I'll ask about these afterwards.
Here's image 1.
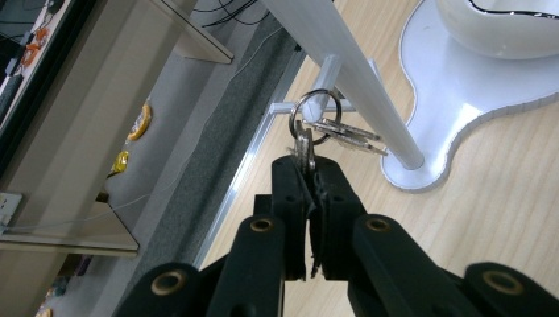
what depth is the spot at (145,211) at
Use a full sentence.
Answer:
From the viewpoint of this photo, the spot at (145,211) is 145.2 cm away.
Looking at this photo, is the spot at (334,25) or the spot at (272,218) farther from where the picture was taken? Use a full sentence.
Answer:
Of the spot at (334,25) and the spot at (272,218), the camera is farther from the spot at (334,25).
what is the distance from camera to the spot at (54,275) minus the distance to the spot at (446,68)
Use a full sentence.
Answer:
Compared with the spot at (446,68), the spot at (54,275) is farther from the lens by 96.4 cm.
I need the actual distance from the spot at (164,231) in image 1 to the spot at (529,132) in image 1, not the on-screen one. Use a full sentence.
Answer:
Going straight from the spot at (164,231) in image 1 to the spot at (529,132) in image 1 covers 136.7 cm.
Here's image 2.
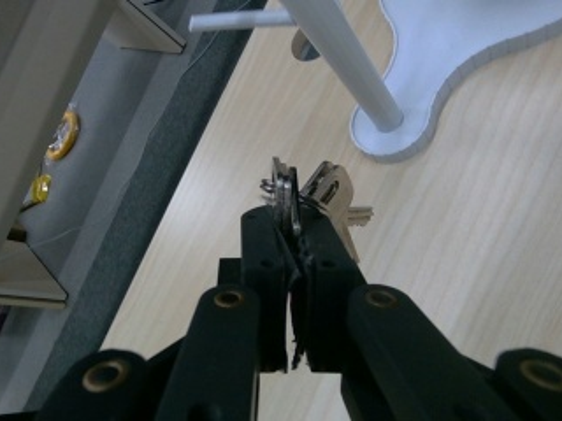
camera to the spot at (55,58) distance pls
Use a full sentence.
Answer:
The distance from the camera to the spot at (55,58) is 106.3 cm.
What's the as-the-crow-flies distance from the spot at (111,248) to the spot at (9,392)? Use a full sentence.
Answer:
The distance separating the spot at (111,248) and the spot at (9,392) is roughly 73.3 cm.
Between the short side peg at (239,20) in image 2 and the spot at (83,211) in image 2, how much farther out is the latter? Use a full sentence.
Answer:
How much farther the spot at (83,211) in image 2 is than the short side peg at (239,20) in image 2 from the camera: 127.9 cm.
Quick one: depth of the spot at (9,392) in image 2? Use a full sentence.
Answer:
The z-distance from the camera to the spot at (9,392) in image 2 is 138.6 cm.
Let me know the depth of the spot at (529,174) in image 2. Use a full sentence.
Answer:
Looking through the camera, the spot at (529,174) in image 2 is about 23.8 cm away.
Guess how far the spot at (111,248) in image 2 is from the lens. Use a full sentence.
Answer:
Seen from the camera, the spot at (111,248) in image 2 lies at a depth of 131.2 cm.
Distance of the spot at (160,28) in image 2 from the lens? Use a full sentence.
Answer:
Measured from the camera, the spot at (160,28) in image 2 is 132.0 cm away.
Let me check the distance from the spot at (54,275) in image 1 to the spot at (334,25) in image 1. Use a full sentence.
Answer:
As the crow flies, the spot at (54,275) in image 1 to the spot at (334,25) in image 1 is 160.1 cm.
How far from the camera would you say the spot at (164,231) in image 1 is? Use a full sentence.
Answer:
The distance between the lens and the spot at (164,231) in image 1 is 132.4 cm.
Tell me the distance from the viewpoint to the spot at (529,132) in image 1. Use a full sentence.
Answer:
From the look of it, the spot at (529,132) in image 1 is 22.9 cm from the camera.
